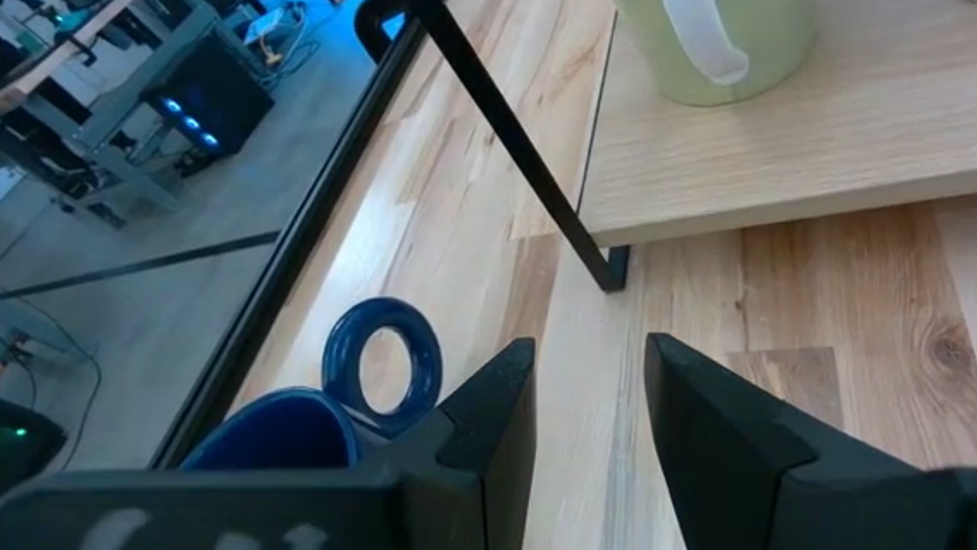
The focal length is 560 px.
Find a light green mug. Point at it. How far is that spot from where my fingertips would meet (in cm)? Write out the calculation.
Where the fingertips would meet: pixel (588, 360), depth ≈ 11.0 cm
Light green mug: pixel (709, 26), depth ≈ 18.8 cm
Ahead = object depth - fingertip depth = 18.8 - 11.0 = 7.8 cm
Right of the fingertips ≈ 4.8 cm
Down from the fingertips ≈ -9.9 cm
Total distance = √(ahead² + right² + down²) = √(7.8² + 4.8² + (-9.9)²) = 13.5 cm
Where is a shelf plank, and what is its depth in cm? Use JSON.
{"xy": [927, 109], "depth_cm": 21.0}
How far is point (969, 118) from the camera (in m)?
0.200
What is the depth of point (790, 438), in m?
0.064
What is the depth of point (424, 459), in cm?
6.0
